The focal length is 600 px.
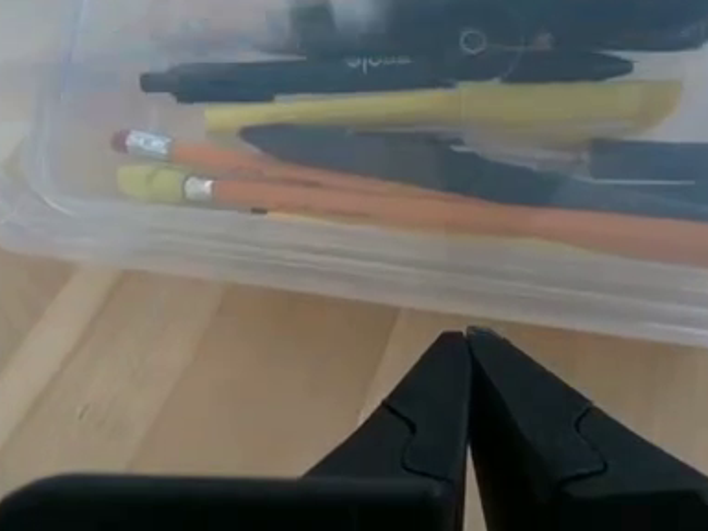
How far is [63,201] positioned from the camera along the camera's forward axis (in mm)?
187

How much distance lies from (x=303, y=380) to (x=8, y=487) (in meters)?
0.072

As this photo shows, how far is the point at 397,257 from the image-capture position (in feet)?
0.549

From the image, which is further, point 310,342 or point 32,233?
point 32,233

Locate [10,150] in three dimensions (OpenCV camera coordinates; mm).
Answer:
(-112, -38, 200)

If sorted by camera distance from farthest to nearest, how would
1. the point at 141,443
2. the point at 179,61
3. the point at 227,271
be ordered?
the point at 179,61 → the point at 227,271 → the point at 141,443

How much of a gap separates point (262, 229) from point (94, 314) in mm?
51

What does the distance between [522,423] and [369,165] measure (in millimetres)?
124

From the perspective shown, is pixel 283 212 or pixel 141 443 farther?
pixel 283 212

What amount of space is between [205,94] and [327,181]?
0.058 metres

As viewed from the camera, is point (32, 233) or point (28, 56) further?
point (28, 56)

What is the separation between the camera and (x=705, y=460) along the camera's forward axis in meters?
0.134

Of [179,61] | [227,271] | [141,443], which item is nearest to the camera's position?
[141,443]

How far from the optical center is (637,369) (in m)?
0.146

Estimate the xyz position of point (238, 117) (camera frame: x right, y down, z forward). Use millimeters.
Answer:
(-37, -48, 196)

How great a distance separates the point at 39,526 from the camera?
1.45 inches

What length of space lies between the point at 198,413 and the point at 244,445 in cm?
1.4

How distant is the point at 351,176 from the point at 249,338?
57mm

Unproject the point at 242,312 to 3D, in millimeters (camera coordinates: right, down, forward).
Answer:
(-30, 12, 162)

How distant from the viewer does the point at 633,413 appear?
14.1cm

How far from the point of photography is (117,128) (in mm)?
201

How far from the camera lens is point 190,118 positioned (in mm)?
199

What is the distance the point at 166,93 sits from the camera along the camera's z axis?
206 millimetres
